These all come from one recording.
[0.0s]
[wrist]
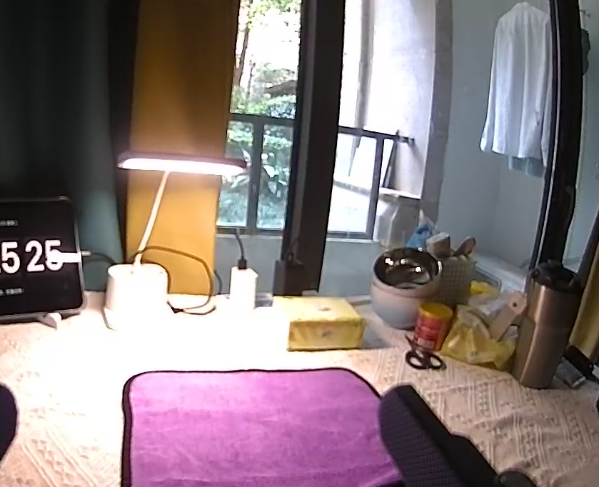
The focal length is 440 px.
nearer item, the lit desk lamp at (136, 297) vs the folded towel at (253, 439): the folded towel
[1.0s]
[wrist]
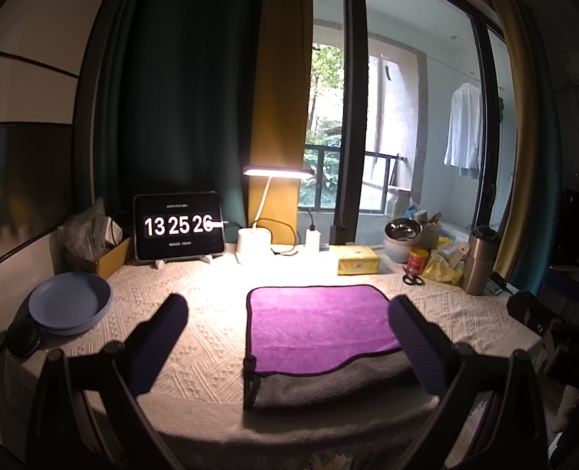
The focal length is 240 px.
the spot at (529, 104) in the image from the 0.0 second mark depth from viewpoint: 1.786 metres
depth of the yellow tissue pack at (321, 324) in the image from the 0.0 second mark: 0.622 metres
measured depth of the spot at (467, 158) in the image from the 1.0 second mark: 1.518 metres
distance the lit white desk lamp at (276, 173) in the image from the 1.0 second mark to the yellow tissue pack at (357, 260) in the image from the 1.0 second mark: 0.300 metres
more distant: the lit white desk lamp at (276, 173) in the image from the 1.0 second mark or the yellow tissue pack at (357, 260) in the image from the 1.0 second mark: the yellow tissue pack
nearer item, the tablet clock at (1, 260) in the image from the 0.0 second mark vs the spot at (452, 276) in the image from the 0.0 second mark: the tablet clock at (1, 260) in the image from the 0.0 second mark
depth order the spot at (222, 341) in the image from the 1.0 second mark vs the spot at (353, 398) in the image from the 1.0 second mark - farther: the spot at (222, 341) in the image from the 1.0 second mark
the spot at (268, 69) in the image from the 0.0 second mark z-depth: 2.338 metres
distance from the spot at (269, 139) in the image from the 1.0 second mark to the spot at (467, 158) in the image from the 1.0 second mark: 1.818 metres
